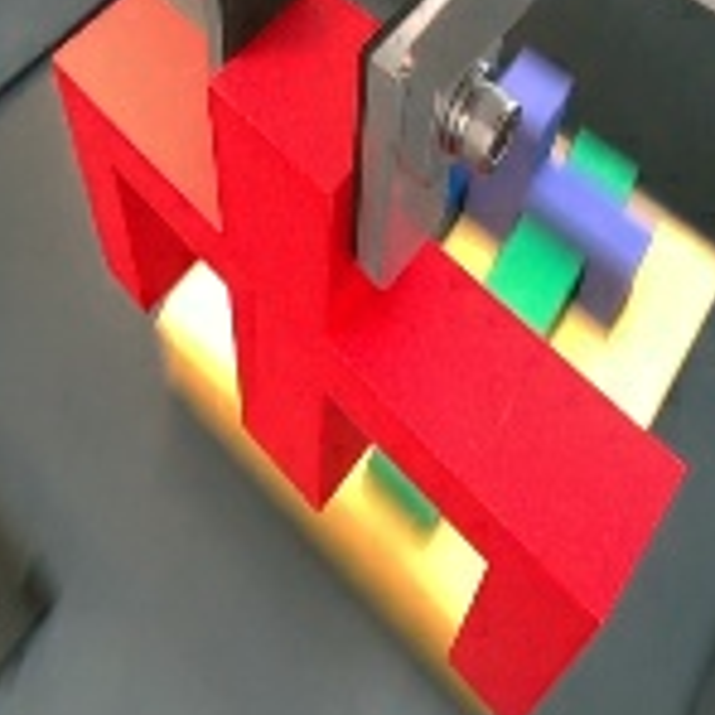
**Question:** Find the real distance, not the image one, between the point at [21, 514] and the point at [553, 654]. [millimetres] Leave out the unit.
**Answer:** 345

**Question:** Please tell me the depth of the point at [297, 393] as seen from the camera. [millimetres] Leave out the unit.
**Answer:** 177

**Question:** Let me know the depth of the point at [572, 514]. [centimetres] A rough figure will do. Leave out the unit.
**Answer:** 14

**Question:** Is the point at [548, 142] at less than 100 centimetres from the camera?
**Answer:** Yes.

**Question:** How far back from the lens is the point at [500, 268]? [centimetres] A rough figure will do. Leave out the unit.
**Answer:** 40

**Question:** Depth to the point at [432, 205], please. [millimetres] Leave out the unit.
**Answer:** 140

